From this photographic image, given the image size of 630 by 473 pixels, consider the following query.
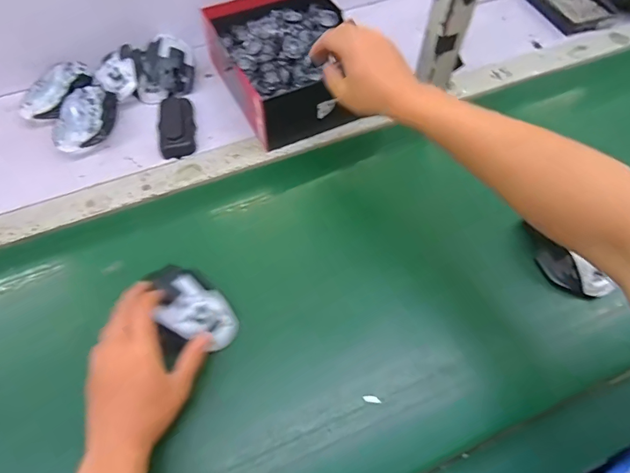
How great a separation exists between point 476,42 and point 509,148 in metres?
0.551

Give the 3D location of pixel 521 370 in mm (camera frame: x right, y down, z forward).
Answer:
(280, 182, 577)

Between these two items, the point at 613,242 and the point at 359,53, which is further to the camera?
the point at 359,53

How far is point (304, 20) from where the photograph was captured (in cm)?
62.7

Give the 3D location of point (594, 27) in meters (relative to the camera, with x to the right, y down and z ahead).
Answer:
(0.467, -0.351, 0.716)

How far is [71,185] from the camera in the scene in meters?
0.542

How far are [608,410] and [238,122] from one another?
550 millimetres

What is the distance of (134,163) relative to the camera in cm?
56.0

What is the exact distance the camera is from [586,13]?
734 mm

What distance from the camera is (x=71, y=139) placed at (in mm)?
559

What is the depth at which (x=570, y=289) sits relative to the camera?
46.8 centimetres

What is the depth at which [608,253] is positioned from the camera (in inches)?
12.56

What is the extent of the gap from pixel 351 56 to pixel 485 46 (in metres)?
0.484

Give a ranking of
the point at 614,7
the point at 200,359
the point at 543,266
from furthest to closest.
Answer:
the point at 614,7
the point at 543,266
the point at 200,359

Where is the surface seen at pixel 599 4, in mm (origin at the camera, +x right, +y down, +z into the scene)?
(492, -403, 741)

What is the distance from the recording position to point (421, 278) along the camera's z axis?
0.623 m

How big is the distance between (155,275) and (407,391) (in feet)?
0.937

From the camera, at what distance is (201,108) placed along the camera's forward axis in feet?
2.034

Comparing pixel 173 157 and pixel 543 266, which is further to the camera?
pixel 173 157

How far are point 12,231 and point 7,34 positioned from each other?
560mm

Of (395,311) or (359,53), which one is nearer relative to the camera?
(359,53)

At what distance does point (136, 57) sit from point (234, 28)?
0.159 m

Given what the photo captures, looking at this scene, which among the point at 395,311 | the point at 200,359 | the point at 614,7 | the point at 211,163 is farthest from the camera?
the point at 614,7
